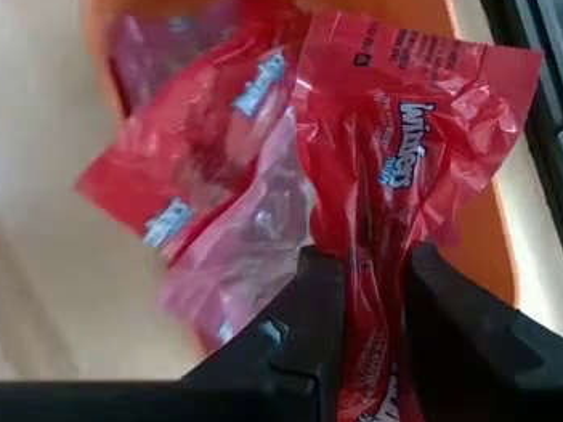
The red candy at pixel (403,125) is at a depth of 10.6 centimetres.
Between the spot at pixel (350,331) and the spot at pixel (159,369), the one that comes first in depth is the spot at pixel (350,331).
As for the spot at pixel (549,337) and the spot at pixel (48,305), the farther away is the spot at pixel (48,305).
